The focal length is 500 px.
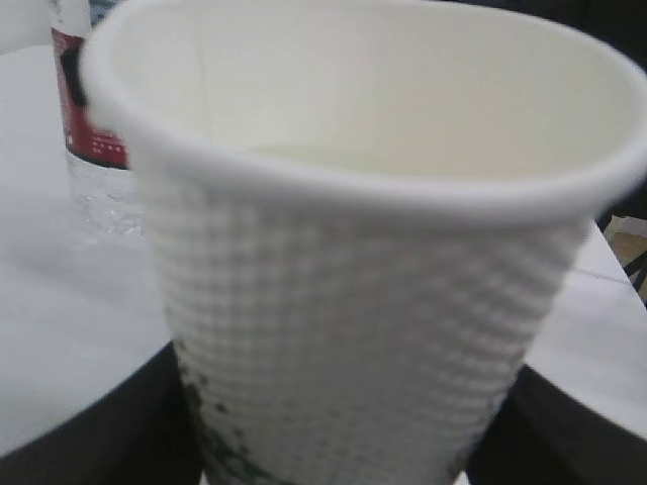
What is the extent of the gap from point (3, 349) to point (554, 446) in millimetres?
213

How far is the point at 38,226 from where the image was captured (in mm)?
275

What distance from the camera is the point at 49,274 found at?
247mm

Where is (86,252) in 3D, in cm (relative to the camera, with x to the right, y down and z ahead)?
(-12.6, 1.4, 26.7)

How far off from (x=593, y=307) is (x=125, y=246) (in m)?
0.286

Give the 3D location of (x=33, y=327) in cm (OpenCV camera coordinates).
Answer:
(-12.5, 4.4, 21.7)

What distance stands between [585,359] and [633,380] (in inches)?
0.99

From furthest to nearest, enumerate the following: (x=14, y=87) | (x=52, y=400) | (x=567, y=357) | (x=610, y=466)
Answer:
(x=14, y=87)
(x=567, y=357)
(x=52, y=400)
(x=610, y=466)

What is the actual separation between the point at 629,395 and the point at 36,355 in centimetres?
28.2

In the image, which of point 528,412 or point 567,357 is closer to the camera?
point 528,412

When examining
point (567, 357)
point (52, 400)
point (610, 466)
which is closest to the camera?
point (610, 466)

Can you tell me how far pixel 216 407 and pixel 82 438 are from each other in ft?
0.063

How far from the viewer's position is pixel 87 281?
24.8cm

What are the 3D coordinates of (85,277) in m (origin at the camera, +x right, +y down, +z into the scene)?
(-0.119, 0.026, 0.251)

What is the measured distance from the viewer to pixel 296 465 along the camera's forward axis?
0.255 ft

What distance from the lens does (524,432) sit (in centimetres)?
7.3

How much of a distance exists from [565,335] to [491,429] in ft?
0.770

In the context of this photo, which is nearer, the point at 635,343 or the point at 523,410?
the point at 523,410

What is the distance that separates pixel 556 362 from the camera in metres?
0.267

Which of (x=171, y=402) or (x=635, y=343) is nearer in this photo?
(x=171, y=402)

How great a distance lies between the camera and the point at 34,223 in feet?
0.905

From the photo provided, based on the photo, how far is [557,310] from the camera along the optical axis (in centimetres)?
30.6

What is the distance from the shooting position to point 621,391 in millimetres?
260
